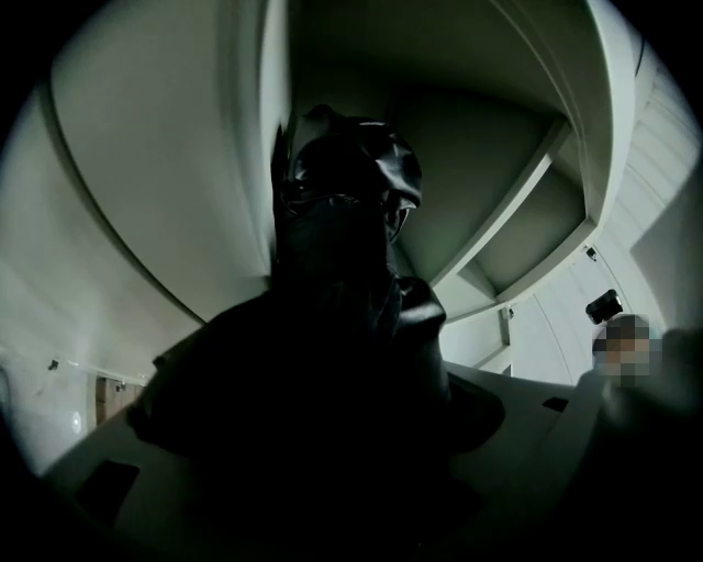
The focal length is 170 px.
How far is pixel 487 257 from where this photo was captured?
12.73 inches

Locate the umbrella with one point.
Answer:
(346, 231)

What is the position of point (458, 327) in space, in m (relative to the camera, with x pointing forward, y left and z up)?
(0.252, -0.181, -0.082)

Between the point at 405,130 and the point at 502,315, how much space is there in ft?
1.417

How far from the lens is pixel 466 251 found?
16.5 centimetres

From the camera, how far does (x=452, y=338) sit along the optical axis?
0.242 m

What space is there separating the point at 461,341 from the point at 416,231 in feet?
0.668

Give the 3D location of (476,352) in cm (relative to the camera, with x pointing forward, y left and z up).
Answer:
(24.9, -22.5, -13.4)

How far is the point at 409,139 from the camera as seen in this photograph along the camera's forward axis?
0.790 ft

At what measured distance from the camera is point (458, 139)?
0.489 feet

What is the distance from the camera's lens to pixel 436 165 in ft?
0.632

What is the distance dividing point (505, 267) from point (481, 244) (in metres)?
0.221

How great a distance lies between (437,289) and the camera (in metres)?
0.225

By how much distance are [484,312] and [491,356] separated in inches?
3.63

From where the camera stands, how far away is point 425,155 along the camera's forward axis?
8.23 inches
